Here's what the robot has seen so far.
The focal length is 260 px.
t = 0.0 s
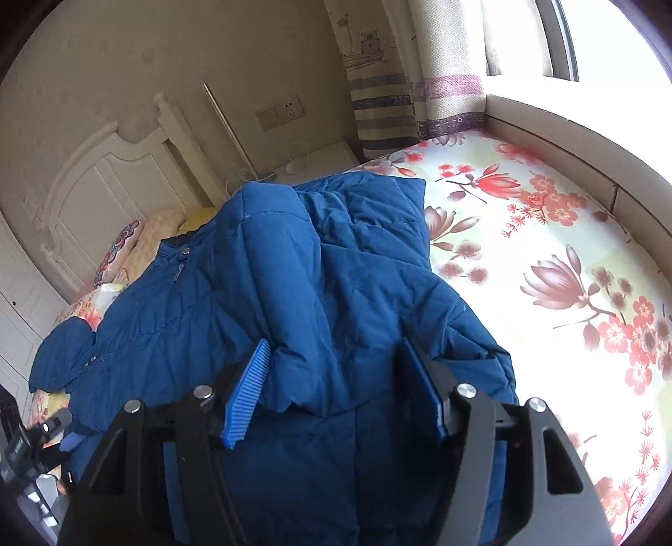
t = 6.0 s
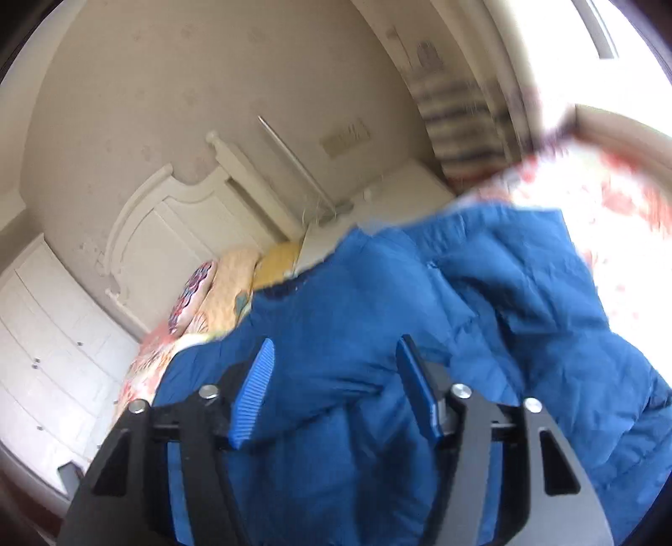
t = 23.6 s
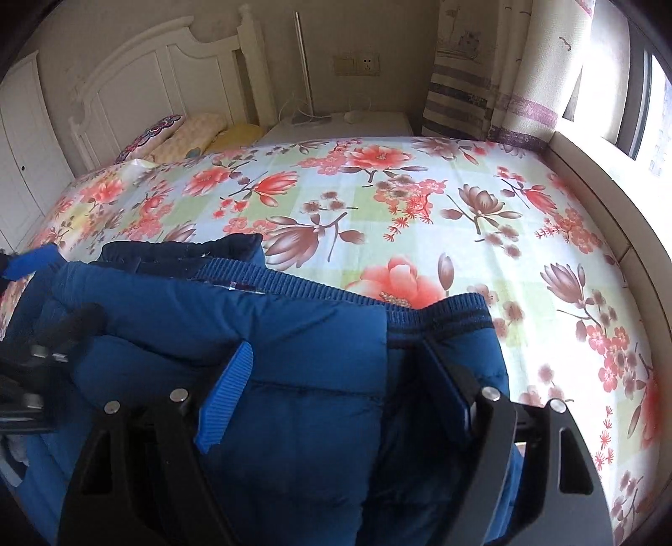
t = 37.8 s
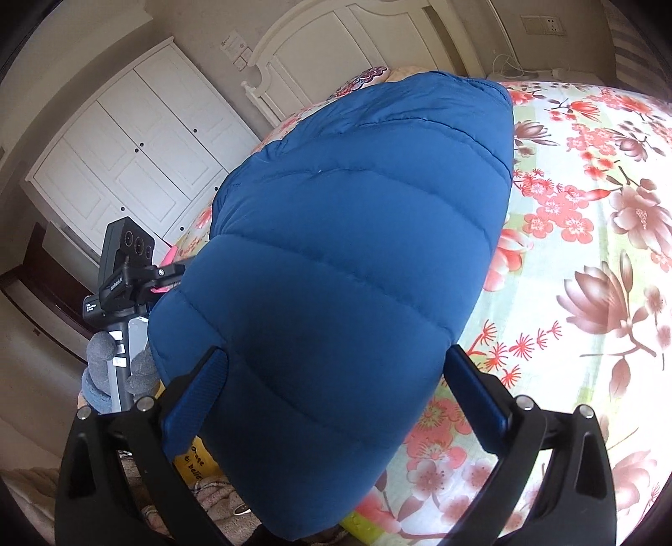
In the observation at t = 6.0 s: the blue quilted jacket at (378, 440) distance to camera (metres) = 0.118
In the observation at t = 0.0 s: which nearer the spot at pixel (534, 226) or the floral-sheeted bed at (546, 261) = floral-sheeted bed at (546, 261)
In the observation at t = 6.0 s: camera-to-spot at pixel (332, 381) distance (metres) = 0.158
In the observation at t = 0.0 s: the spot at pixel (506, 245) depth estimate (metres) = 0.145
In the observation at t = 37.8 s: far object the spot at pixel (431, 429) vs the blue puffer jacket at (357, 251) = spot at pixel (431, 429)
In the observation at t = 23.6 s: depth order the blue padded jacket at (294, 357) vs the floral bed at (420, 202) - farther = floral bed
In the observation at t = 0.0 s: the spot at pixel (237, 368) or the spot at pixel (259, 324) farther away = spot at pixel (259, 324)
